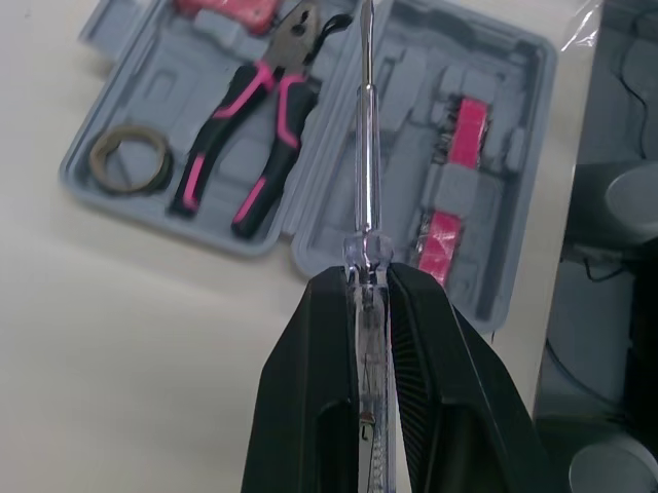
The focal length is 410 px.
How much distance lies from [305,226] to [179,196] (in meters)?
0.07

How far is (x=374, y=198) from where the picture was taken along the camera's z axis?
108mm

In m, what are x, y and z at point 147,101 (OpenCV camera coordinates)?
(-0.100, -0.080, 0.222)

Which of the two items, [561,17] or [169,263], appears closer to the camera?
[169,263]

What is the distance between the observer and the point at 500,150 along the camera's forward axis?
237 mm

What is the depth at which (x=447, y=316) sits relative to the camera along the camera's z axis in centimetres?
7.0

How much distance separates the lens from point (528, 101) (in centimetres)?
24.7

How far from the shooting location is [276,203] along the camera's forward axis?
213mm

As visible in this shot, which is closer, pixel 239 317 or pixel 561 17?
pixel 239 317

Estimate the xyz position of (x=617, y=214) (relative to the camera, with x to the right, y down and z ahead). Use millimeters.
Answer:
(240, -26, 334)

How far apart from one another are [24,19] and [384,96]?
0.699 feet

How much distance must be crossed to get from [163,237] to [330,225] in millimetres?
87

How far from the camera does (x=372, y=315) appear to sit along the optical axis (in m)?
0.10

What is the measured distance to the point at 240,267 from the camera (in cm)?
21.0

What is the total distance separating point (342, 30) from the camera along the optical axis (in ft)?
0.80

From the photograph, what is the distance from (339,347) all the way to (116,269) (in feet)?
0.58

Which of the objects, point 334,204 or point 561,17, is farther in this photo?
point 561,17

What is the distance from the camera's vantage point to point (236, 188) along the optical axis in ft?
0.69

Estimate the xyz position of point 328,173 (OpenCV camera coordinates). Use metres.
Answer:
(-0.001, -0.038, 0.215)

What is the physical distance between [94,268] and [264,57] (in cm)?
14.7

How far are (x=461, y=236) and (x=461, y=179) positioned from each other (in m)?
0.03
